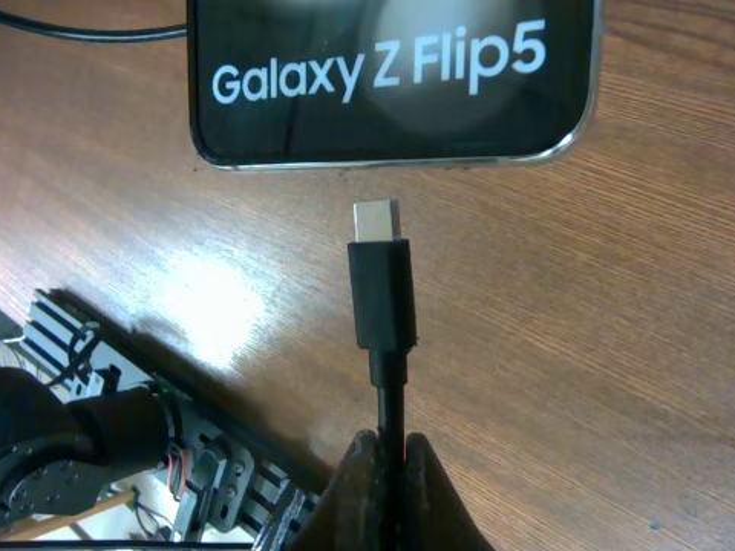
> Tell me the distance from the camera to the spot at 186,355. (Unit: cm) Just the number.
42.3
> Which object has the greater depth, the spot at 268,312 or the spot at 590,410?
spot at 268,312
> quick check: the spot at 668,23 or the spot at 230,267 closer to cam?
spot at 668,23
> What's the distance from my viewpoint to the spot at 633,349, in cm? Just the number.
26.2
> Depth to the spot at 337,187, please. (Unit: cm) Just the number.
35.5
